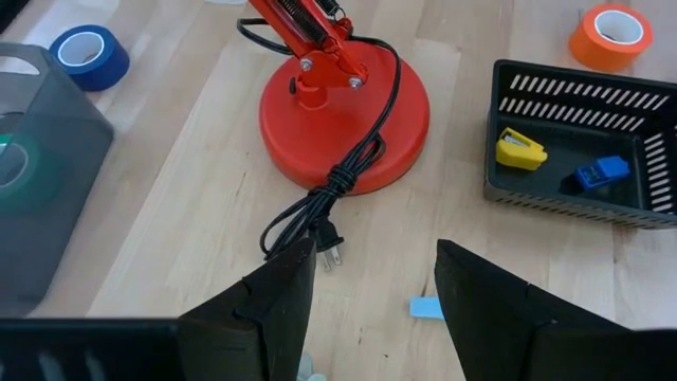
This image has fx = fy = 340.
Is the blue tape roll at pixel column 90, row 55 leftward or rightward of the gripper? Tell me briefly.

For the blue tape roll at pixel column 90, row 55, it's left.

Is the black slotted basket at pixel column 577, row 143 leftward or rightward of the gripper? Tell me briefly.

For the black slotted basket at pixel column 577, row 143, it's right.

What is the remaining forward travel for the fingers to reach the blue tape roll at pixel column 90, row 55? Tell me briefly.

Looks like 25.0 cm.

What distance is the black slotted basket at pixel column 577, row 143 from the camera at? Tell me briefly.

Its depth is about 29.7 cm.

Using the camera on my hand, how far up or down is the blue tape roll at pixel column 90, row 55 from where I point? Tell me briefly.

Offset is 6.9 cm up.

